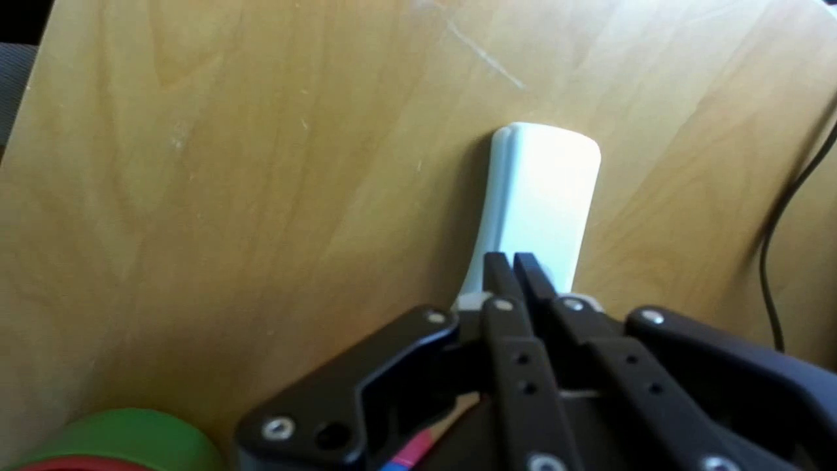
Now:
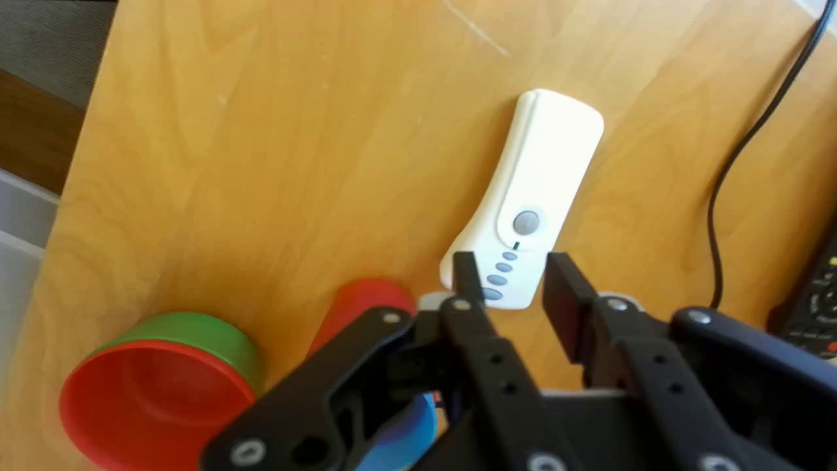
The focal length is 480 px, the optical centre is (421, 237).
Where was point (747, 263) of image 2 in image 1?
[802, 325]
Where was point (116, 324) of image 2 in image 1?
[35, 425]
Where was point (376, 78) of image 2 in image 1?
[368, 115]
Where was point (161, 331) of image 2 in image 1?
[88, 440]
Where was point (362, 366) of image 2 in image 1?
on the gripper
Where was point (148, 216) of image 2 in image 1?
[80, 289]
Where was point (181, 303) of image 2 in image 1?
[121, 396]
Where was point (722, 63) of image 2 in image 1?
[768, 96]
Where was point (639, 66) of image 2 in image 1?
[676, 100]
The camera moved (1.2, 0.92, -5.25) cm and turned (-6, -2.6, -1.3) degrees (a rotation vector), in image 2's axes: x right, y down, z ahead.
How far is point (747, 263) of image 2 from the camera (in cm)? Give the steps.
Match in image 1: (802, 325)
Lens distortion: small
Without the rotation = (802, 325) rotated by (6, 2.6, 1.3) degrees = (831, 285)
Shift in x = 831 - 747 = 84 px
Pixels from centre = 831 - 421 = 410 px
Depth = (focal length * move right - pixels from centre * move ahead) / shift = (480 * 1.2 - 410 * (-5.25)) / 84 = (576 - (-2152.5)) / 84 = 2728.5 / 84 = 32.5 cm
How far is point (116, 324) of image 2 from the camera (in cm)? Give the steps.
Match in image 1: (35, 425)
Lens distortion: small
Without the rotation = (35, 425) rotated by (6, 2.6, 1.3) degrees = (78, 356)
Shift in x = 78 - 116 = -38 px
Pixels from centre = 78 - 421 = -343 px
Depth = (focal length * move right - pixels from centre * move ahead) / shift = (480 * 1.2 - (-343) * (-5.25)) / (-38) = (576 - 1800.75) / (-38) = -1224.75 / (-38) = 32.2 cm
